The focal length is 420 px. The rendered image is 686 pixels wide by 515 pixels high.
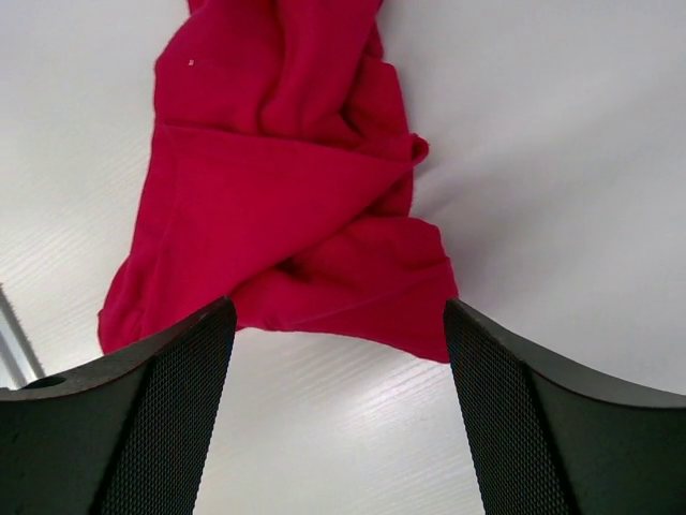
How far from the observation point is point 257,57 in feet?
0.711

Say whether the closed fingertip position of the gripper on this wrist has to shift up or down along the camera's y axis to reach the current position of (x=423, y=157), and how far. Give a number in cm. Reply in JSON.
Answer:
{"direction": "up", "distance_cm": 7.0}

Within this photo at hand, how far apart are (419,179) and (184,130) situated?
136 millimetres

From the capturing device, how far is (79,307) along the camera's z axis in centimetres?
30.0

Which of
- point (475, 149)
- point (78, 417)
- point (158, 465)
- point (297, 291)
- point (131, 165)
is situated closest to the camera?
point (78, 417)

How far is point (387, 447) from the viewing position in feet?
0.886

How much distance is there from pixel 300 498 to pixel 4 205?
29.9 centimetres

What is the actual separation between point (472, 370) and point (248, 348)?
0.192 m

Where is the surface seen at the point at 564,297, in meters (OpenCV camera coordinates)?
(0.129, 0.024, 0.245)

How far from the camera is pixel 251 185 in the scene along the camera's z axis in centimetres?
22.9

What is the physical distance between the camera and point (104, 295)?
296mm

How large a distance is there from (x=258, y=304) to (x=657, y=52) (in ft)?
0.851

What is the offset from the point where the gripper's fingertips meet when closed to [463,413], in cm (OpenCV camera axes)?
(4.0, 3.0, -2.0)

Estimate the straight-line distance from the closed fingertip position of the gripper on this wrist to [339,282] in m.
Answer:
0.071

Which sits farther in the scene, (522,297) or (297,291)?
(522,297)

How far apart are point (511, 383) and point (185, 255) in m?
0.211

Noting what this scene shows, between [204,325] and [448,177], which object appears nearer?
[204,325]

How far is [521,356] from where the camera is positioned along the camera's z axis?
9.3 cm

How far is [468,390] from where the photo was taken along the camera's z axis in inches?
4.85

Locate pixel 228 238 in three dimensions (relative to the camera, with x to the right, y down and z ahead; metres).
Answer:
(-0.065, -0.010, 0.237)

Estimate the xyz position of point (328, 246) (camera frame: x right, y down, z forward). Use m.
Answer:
(-0.009, -0.006, 0.223)

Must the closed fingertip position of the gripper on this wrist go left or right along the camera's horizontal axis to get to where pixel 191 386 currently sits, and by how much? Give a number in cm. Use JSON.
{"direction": "left", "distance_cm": 3.7}

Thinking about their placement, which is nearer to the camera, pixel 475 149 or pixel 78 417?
pixel 78 417

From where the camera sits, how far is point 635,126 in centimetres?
23.2

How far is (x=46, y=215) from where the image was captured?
0.981 feet

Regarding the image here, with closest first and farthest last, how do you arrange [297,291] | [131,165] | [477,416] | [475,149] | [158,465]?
[158,465] → [477,416] → [297,291] → [475,149] → [131,165]
